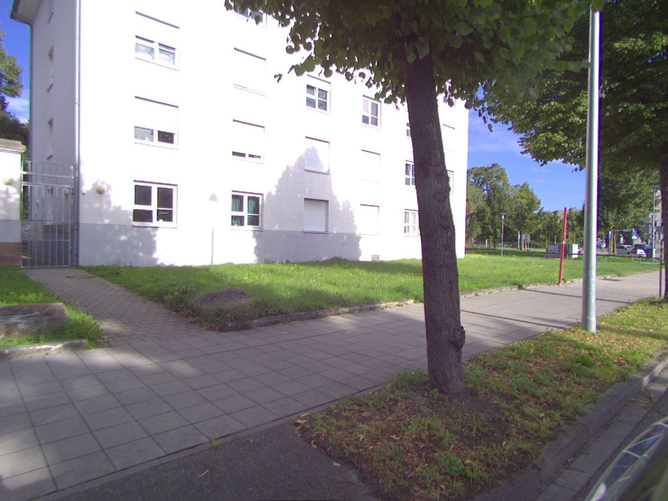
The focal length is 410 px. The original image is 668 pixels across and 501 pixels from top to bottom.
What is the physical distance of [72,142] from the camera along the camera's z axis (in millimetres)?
13037

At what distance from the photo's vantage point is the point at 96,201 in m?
12.6

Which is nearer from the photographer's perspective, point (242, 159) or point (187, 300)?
point (187, 300)

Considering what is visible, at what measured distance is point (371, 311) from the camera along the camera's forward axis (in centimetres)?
776

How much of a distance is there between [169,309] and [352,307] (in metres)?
3.29

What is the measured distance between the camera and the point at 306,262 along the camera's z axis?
54.3ft

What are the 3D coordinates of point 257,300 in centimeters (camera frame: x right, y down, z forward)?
(-123, 78, 655)

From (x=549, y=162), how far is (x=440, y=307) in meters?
5.26

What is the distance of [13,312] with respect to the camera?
4.79m

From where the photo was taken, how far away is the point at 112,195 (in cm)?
1285

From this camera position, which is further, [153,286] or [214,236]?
[214,236]

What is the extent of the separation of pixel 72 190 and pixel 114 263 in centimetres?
269

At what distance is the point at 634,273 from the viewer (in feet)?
69.2

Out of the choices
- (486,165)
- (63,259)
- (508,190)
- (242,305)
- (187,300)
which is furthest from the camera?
(486,165)

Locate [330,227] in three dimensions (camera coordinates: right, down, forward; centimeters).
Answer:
(-23, -107, 1975)

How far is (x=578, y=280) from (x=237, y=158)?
13.5 metres

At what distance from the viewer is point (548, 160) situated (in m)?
11.0

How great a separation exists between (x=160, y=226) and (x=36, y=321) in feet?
32.2

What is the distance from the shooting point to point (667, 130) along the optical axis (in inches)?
385

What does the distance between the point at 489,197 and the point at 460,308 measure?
58864 millimetres

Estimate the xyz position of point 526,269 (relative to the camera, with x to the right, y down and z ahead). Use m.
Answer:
(8.01, 0.74, 18.00)

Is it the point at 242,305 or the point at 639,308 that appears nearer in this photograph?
the point at 242,305

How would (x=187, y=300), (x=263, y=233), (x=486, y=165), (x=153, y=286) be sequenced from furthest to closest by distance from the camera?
(x=486, y=165)
(x=263, y=233)
(x=153, y=286)
(x=187, y=300)
